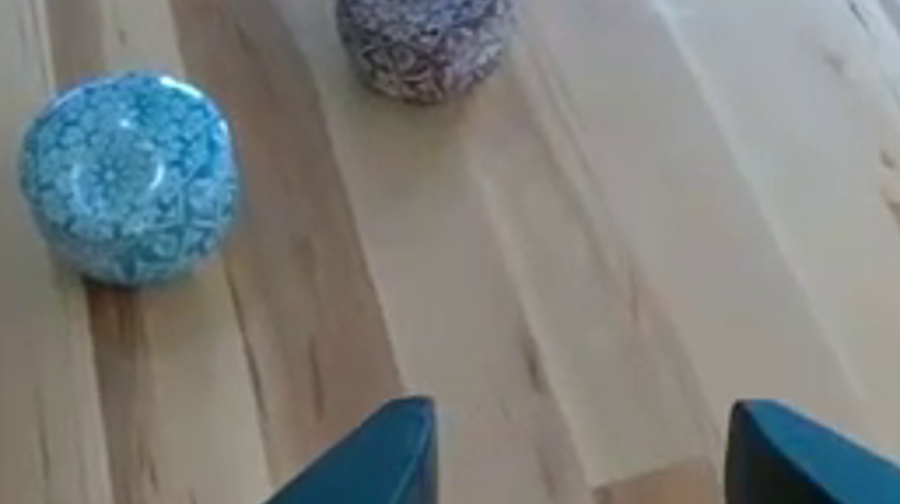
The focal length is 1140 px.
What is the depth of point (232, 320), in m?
0.35
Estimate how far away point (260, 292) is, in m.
0.36
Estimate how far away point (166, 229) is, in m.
0.33
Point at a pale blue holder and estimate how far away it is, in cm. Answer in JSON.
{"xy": [127, 145], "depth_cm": 33.7}
